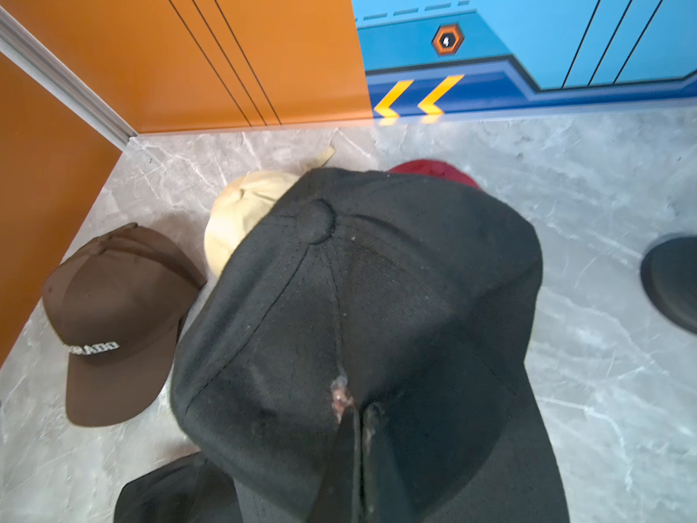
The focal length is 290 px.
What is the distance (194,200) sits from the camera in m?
0.584

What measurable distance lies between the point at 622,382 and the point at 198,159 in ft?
2.510

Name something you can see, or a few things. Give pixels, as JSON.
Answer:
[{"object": "plain black fabric baseball cap", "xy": [359, 281]}]

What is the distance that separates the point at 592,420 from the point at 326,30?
1.948 feet

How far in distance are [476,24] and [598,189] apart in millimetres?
281

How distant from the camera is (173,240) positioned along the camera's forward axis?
555 millimetres

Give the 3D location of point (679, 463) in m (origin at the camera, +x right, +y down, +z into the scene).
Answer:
(0.328, 0.186, 0.278)

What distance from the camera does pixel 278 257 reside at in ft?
0.408

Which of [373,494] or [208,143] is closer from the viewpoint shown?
[373,494]

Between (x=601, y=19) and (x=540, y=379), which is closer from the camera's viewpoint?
(x=540, y=379)

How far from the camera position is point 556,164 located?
42.9 centimetres

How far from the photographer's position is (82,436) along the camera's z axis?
0.450m

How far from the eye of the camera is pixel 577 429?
30.7 cm

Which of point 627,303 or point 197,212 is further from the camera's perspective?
point 197,212

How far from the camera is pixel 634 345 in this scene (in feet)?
1.055

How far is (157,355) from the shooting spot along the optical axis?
0.446m

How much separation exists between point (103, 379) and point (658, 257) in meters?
0.739

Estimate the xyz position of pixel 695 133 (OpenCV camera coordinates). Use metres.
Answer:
(0.501, -0.172, 0.395)
